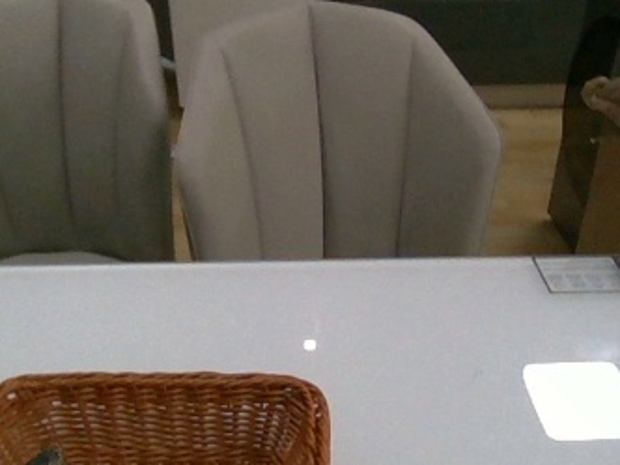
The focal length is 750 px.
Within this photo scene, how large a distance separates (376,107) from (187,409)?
0.643m

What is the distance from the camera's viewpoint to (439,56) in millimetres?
1057

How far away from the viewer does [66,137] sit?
1.219 meters

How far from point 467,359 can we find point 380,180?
445mm

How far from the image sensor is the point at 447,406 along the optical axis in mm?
630

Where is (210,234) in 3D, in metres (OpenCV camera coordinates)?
(-0.131, 0.004, 0.987)

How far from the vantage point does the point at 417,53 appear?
3.469 ft

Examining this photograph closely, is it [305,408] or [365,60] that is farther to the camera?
[365,60]

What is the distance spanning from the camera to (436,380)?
0.665 meters

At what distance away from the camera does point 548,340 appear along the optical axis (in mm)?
724

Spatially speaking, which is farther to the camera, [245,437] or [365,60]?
[365,60]

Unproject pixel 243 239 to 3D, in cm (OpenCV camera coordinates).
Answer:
(-9.3, 1.2, 105.3)

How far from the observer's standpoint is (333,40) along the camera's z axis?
1060 mm

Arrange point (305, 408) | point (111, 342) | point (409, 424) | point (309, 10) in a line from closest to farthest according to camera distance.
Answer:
point (305, 408) → point (409, 424) → point (111, 342) → point (309, 10)

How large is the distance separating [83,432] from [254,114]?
0.601 meters

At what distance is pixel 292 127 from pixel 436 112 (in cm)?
20.0

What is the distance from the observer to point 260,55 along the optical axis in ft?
3.410

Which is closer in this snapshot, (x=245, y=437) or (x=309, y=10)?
(x=245, y=437)

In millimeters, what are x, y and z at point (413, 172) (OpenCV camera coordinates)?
(149, -84, 1082)

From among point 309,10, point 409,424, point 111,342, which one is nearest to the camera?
point 409,424

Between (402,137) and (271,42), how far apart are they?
22.3 centimetres

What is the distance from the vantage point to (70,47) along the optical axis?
1.173m

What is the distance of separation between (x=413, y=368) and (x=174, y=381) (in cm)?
24.7
